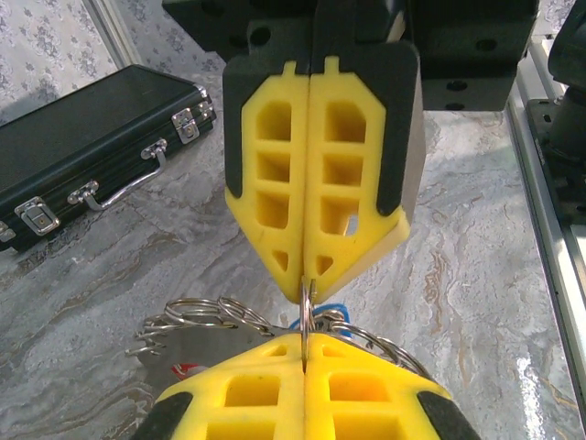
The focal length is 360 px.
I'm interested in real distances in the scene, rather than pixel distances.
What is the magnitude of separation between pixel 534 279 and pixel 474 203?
0.09 meters

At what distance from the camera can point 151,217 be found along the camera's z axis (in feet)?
1.32

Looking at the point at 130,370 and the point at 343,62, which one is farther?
the point at 130,370

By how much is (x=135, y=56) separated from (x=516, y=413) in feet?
2.89

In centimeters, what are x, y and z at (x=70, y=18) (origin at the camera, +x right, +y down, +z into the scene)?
(-42.4, -37.6, 66.3)

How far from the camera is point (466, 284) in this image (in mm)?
286

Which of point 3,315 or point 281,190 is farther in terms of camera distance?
point 3,315

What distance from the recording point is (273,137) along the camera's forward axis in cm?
10.3

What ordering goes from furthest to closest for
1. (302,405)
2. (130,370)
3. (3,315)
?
1. (3,315)
2. (130,370)
3. (302,405)

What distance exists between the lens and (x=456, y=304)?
27.6cm

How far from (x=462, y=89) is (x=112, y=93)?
1.654ft

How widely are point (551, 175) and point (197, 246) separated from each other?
1.164 ft

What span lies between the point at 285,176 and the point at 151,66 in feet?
2.70

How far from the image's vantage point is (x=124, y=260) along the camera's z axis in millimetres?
363

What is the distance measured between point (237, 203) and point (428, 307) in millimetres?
223

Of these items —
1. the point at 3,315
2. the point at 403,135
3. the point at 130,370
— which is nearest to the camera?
the point at 403,135

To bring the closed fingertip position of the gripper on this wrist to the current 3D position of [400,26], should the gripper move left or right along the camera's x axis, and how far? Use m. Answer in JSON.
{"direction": "right", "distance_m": 0.025}

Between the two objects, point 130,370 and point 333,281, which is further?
point 130,370

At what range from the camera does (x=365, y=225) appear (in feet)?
0.30

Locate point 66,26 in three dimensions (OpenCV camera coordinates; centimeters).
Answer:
(-42.8, -36.0, 65.8)

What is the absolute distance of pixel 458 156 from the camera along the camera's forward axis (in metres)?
0.40

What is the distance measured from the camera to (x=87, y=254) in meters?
0.38

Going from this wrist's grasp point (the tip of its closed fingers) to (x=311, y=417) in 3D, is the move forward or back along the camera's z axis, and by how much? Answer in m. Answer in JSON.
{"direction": "back", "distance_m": 0.036}

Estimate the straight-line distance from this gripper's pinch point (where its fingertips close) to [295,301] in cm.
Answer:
1.6

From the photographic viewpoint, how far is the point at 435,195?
1.177ft

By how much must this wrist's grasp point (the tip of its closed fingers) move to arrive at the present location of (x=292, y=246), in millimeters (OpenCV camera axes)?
(-3, -28, 6)

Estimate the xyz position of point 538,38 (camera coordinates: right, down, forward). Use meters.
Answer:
(0.376, -0.284, 0.554)
